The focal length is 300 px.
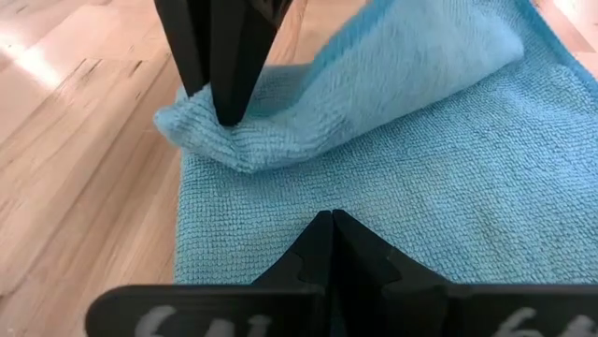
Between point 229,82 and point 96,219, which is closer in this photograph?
point 229,82

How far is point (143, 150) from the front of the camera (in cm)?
13.5

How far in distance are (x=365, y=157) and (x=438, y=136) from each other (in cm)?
3.4

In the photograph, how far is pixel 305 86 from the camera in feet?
0.427

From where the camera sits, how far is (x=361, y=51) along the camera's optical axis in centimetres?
12.0

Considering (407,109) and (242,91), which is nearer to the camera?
(242,91)

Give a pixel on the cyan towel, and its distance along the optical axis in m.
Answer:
(411,187), 0.114 m

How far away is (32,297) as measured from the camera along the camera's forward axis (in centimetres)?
9.9

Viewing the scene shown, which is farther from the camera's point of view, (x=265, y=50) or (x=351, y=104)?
(x=351, y=104)

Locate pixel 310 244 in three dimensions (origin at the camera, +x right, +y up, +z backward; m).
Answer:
(0.002, -0.019, -0.077)

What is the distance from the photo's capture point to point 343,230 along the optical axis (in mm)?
87

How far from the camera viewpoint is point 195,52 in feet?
0.287

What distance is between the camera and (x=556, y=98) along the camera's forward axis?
136 millimetres

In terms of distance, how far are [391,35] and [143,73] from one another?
0.434 feet

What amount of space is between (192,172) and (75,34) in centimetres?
15.6

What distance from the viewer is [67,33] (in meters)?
0.195

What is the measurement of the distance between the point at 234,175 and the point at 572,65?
0.553 ft

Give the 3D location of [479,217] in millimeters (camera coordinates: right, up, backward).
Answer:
(63, -16, -106)
